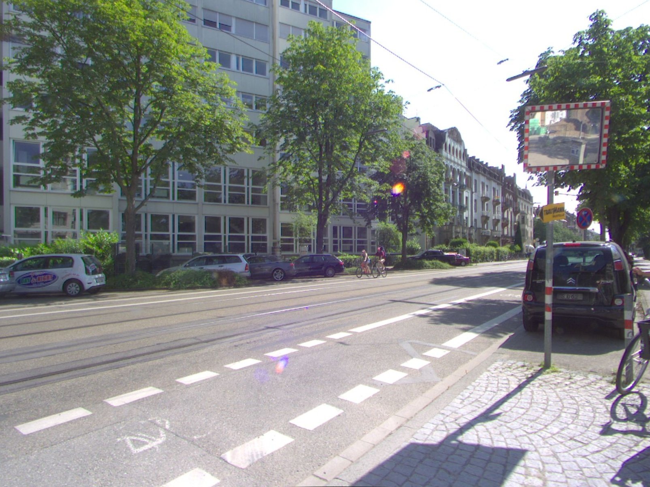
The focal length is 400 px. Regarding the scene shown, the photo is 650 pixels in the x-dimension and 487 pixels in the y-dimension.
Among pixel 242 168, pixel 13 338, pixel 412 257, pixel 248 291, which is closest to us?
pixel 13 338

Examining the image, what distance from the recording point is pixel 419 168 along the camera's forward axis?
114 feet

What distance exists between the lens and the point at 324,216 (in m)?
27.2

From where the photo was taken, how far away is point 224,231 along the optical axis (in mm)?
31010

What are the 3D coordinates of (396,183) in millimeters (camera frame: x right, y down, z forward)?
(6175, -4933, 34173)

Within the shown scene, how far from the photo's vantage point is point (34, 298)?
13379 mm

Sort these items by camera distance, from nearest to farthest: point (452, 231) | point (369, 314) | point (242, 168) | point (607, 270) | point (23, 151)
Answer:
point (607, 270) → point (369, 314) → point (23, 151) → point (242, 168) → point (452, 231)

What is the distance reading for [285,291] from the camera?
14505 mm

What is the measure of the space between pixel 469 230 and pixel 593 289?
60.0m

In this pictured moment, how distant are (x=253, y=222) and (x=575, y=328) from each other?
29172mm

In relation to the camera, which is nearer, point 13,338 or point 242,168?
point 13,338

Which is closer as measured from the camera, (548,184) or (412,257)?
(548,184)

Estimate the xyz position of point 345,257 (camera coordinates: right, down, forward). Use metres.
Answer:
(1.96, 1.23, 37.57)

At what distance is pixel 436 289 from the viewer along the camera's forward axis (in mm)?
15266

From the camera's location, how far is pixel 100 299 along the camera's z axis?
42.2ft

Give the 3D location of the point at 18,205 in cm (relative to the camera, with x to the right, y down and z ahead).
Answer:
(-1804, -217, 2419)

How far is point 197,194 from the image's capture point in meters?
30.2

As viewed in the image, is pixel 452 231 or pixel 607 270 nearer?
pixel 607 270

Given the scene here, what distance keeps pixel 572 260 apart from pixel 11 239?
93.3ft

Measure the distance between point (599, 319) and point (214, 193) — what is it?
107 feet

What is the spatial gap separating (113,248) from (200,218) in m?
9.28

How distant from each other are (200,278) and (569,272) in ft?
46.5

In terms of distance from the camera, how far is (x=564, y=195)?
31729mm
